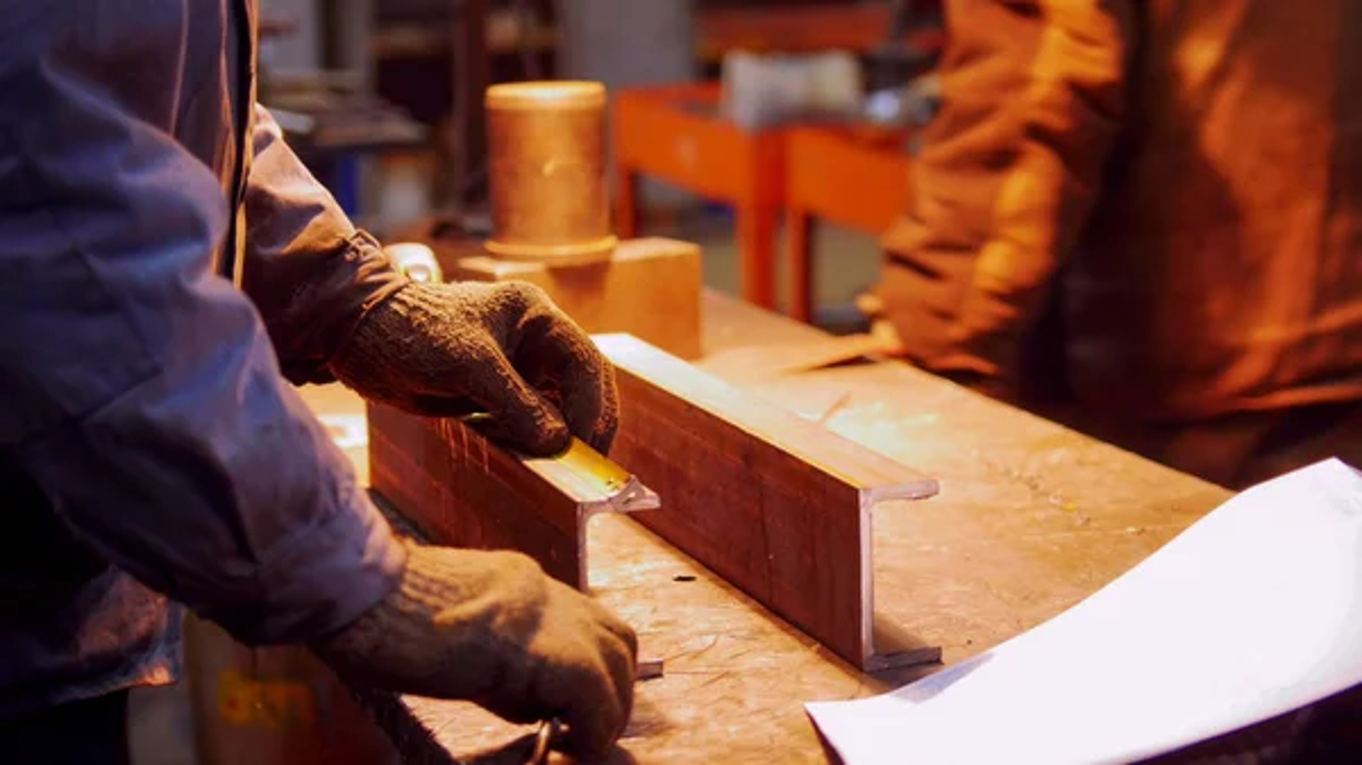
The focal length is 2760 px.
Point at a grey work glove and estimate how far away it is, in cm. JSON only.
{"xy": [486, 364], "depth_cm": 166.2}
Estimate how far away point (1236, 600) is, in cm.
158.8
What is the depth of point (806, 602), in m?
1.620
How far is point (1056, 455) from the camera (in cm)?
197.7
